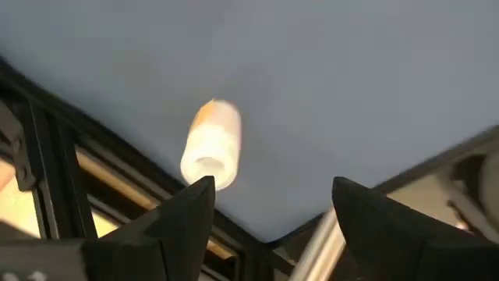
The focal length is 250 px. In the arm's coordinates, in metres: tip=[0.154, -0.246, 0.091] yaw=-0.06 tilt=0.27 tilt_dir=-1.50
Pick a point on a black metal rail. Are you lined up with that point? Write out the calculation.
Black metal rail: at (47, 168)
Spot straight below the gripper: (261, 99)
Error right in the picture ≈ -0.134 m
Error up in the picture ≈ -0.021 m
Picture right, in the arm's axes = (cos(yaw), sin(yaw)) = (cos(-0.06), sin(-0.06)) = (0.998, -0.060)
Picture up, in the arm's axes = (-sin(yaw), cos(yaw)) = (0.060, 0.998)
Move = error right · picture right + error up · picture up = -0.134 · (0.998, -0.060) + (-0.021) · (0.060, 0.998) = (-0.135, -0.013) m
Goal = tip + move = (0.154, -0.246) + (-0.135, -0.013) = (0.019, -0.259) m
Length of the move = √((-0.135)² + (-0.013)²) = 0.136 m
Lined up (within 0.02 m)? 0.136 ≥ 0.02, so no
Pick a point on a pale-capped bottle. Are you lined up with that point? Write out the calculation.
Pale-capped bottle: at (210, 145)
Spot straight below the gripper: (261, 99)
Error right in the picture ≈ -0.031 m
Error up in the picture ≈ -0.002 m
Picture right, in the arm's axes = (cos(yaw), sin(yaw)) = (cos(-0.06), sin(-0.06)) = (0.998, -0.060)
Picture up, in the arm's axes = (-sin(yaw), cos(yaw)) = (0.060, 0.998)
Move = error right · picture right + error up · picture up = -0.031 · (0.998, -0.060) + (-0.002) · (0.060, 0.998) = (-0.031, 0.000) m
Goal = tip + move = (0.154, -0.246) + (-0.031, 0.000) = (0.123, -0.246) m
Length of the move = √((-0.031)² + 0.000²) = 0.031 m
Lined up (within 0.02 m)? 0.031 ≥ 0.02, so no
